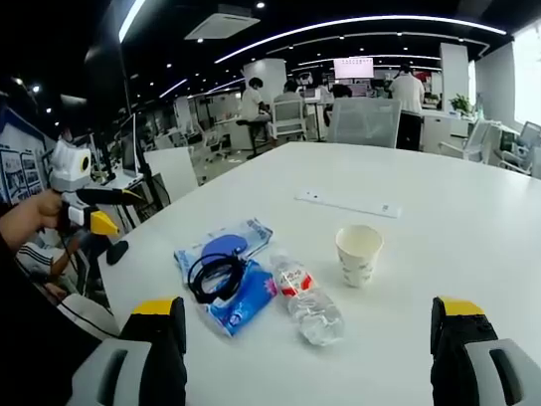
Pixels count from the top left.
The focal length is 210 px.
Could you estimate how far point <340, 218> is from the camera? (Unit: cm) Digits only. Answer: 49.9
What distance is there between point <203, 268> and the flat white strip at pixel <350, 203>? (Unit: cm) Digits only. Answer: 41.2
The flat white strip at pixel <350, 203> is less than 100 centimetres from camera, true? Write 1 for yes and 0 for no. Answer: 1
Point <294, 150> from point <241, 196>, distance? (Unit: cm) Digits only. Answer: 67.0
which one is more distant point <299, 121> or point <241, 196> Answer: point <299, 121>
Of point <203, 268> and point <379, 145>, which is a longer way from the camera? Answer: point <379, 145>
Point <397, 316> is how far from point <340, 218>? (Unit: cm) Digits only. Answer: 29.8
